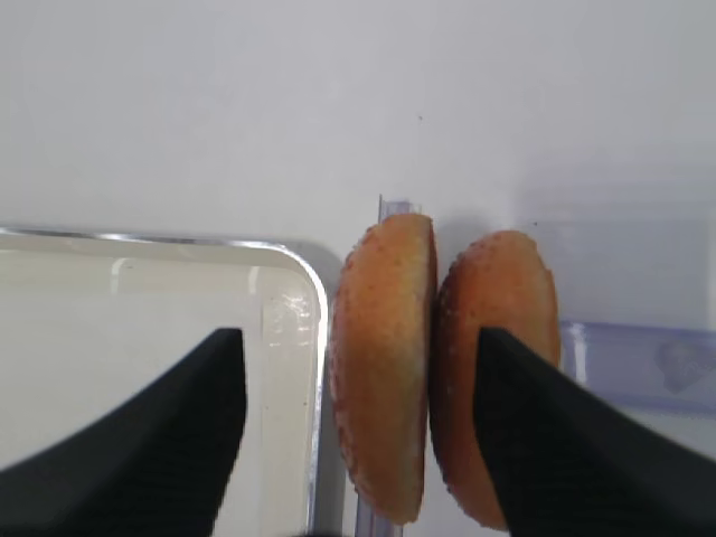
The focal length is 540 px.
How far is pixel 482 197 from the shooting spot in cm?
24.1

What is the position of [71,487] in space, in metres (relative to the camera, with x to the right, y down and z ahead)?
(-0.032, 0.026, 0.061)

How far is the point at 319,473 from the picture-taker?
0.241 metres

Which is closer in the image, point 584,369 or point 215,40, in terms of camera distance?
point 584,369

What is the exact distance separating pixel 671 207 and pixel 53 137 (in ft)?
0.971

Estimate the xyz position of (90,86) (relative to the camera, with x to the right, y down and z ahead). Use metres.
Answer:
(-0.139, -0.085, 0.283)

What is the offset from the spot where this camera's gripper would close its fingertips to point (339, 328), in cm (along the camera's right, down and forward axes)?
(-0.5, -0.5, 2.2)

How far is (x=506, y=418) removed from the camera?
3.96 inches

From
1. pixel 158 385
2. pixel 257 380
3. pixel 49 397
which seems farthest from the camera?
pixel 49 397

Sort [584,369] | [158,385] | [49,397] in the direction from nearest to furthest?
[158,385] < [584,369] < [49,397]

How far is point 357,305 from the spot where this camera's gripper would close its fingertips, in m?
0.020

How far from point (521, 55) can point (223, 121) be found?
0.142 metres

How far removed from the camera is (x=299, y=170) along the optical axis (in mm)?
259

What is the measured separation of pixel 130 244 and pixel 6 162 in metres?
0.097

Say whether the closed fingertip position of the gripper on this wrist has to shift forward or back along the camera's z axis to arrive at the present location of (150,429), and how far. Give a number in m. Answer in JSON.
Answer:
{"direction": "back", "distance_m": 0.045}

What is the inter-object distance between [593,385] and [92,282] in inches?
9.41

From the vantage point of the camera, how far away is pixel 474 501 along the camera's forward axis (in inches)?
6.06

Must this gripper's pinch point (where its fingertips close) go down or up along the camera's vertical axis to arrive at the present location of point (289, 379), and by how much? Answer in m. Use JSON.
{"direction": "down", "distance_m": 0.034}

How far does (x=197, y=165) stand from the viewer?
0.885 ft

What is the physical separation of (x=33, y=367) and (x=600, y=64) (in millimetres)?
305

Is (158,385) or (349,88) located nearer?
(158,385)

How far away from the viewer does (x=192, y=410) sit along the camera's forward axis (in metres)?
0.088

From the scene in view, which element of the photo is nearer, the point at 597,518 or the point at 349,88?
the point at 597,518

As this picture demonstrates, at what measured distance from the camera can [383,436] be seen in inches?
5.21

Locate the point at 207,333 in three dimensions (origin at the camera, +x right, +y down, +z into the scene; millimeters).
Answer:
(-74, 40, 262)

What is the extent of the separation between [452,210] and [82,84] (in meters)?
0.201

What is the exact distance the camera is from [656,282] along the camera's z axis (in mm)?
225
